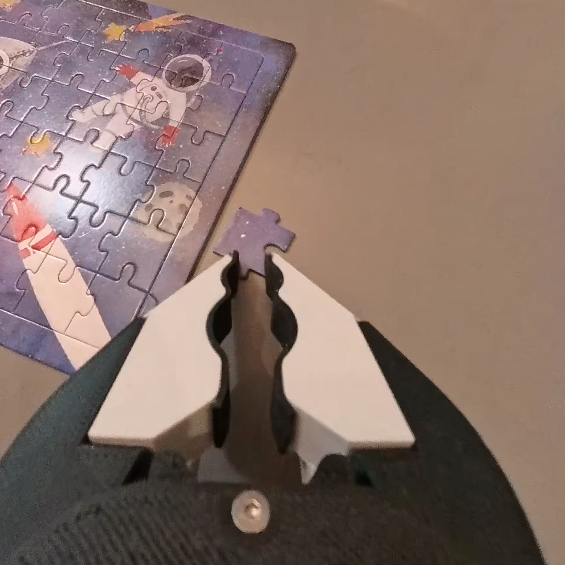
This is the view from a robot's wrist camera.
Query: does the point at (116, 529) sit closer to the lens than the point at (262, 142) does
(A) No (B) Yes
Result: (B) Yes
Query: does the point at (373, 24) sit closer to the lens than the point at (407, 167) does
(A) No (B) Yes
Result: (A) No
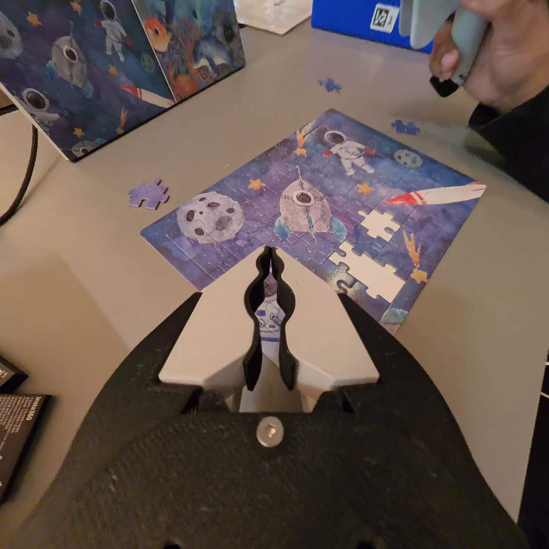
Query: does the point at (219, 202) sit closer to the lens than the point at (540, 546) does
(A) Yes (B) No
Result: (B) No
Query: does the point at (410, 107) sit closer to the lens than the point at (183, 159) does
(A) No (B) Yes
Result: (A) No
